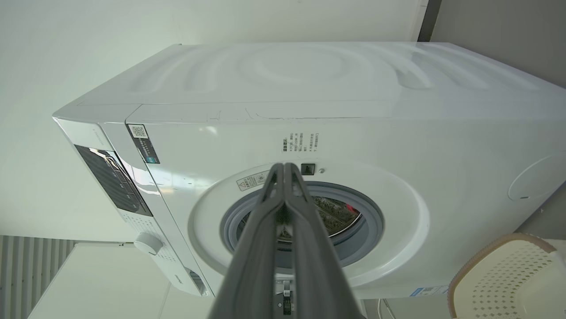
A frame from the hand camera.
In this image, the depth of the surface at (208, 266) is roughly 20.5 inches.
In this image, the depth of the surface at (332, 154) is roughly 12.1 inches.
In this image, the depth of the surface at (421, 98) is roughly 12.5 inches.
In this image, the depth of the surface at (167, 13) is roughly 28.2 inches.
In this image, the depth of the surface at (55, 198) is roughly 48.6 inches.
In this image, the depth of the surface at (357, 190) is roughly 15.2 inches.
